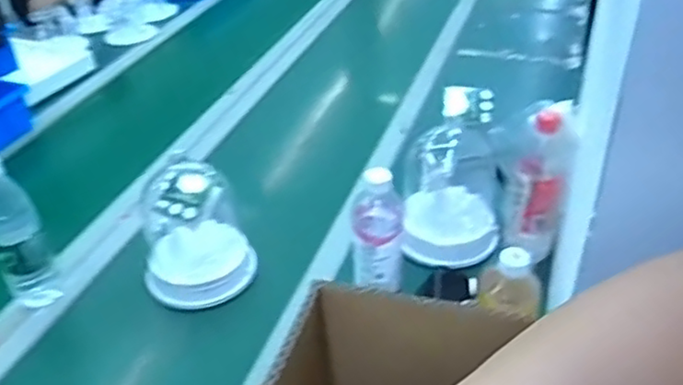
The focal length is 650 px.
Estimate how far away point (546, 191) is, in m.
0.865
